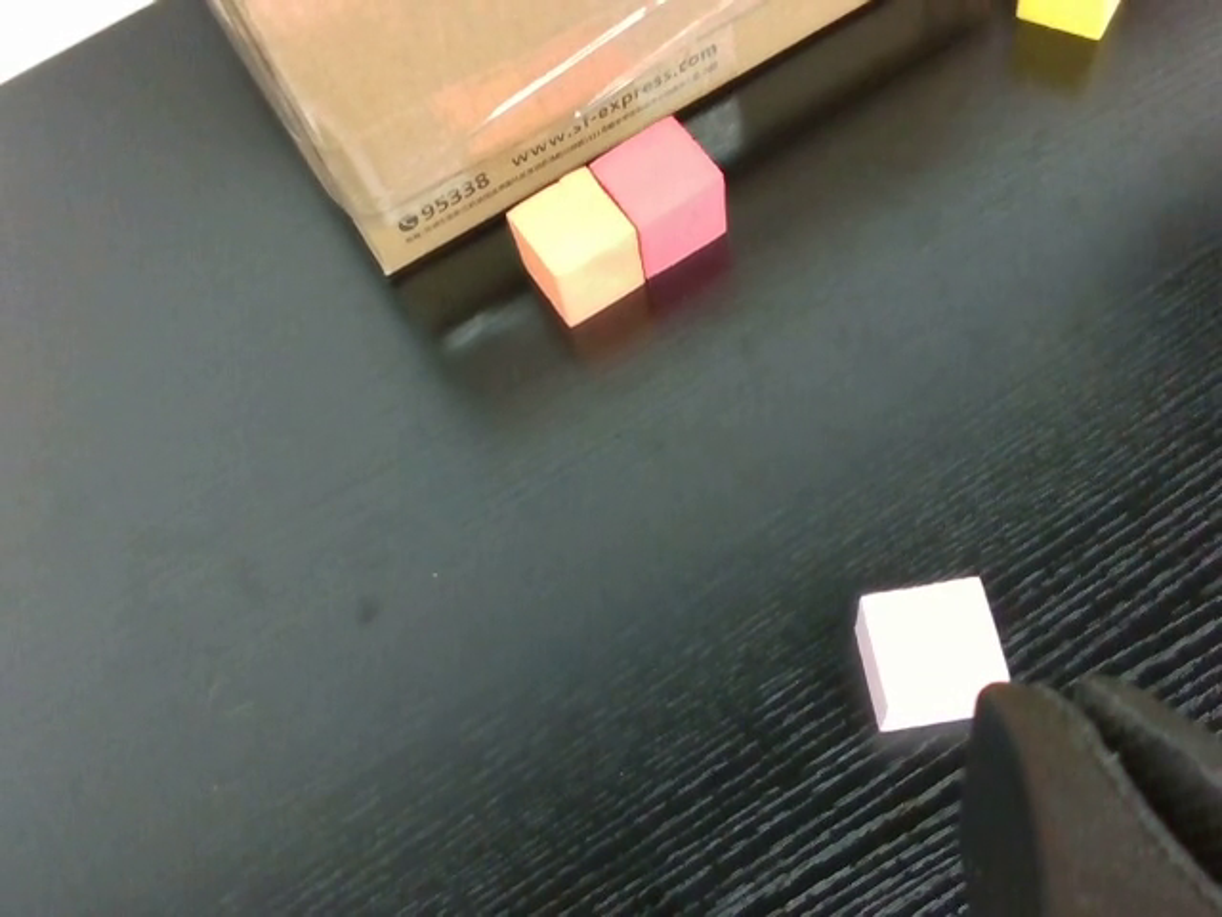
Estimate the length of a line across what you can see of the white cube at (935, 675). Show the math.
Actual size ≈ 4.8 cm
Edge pixels: (919, 586), (945, 730)
Size in pixels = √((945 − 919)² + (730 − 586)²) = 146 px
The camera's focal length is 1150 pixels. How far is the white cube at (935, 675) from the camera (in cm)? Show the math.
Distance from the camera = focal length × actual size ÷ size in pixels = 1150 × 4.8 ÷ 146 = 37.8 cm
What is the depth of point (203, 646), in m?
0.412
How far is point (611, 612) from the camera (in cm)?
39.6
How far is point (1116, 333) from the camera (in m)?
0.415
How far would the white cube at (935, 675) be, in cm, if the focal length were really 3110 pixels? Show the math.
Distance from the camera = focal length × actual size ÷ size in pixels = 3110 × 4.8 ÷ 146 = 102.2 cm
